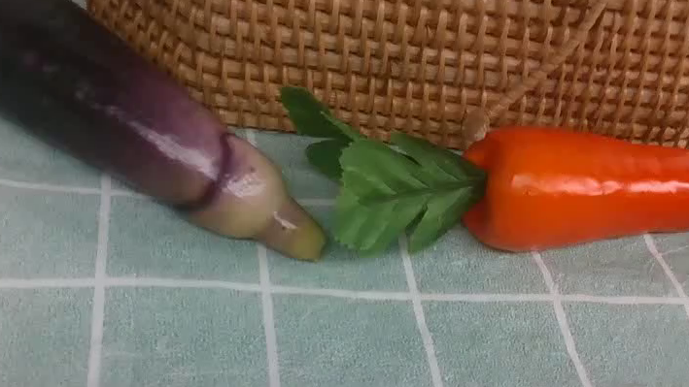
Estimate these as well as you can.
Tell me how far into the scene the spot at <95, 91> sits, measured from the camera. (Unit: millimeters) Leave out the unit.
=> 294
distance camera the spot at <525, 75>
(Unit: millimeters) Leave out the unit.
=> 315
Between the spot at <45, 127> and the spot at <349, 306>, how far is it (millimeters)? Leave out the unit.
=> 119
